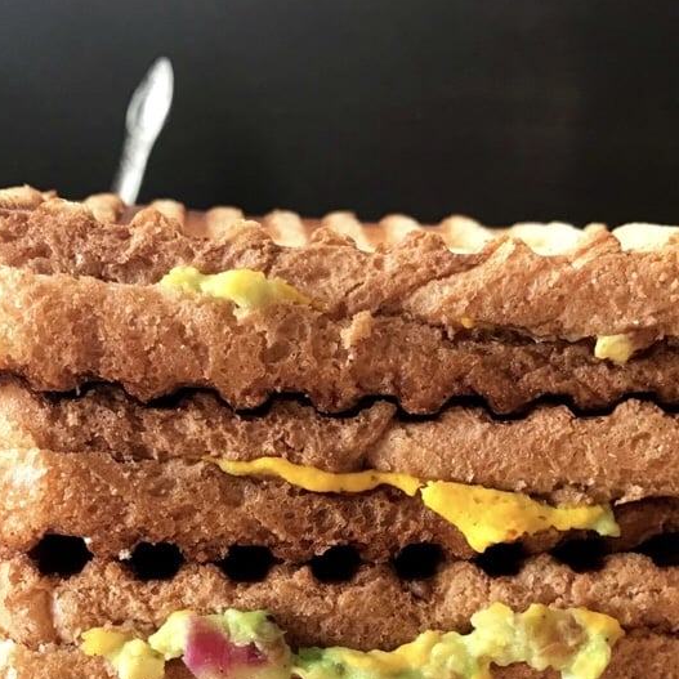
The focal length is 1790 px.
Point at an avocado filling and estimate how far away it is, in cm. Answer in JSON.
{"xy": [371, 668], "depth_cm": 19.3}
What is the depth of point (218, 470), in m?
0.192
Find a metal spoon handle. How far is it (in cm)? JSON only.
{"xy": [143, 128], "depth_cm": 31.0}
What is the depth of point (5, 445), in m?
0.190
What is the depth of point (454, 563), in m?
0.198
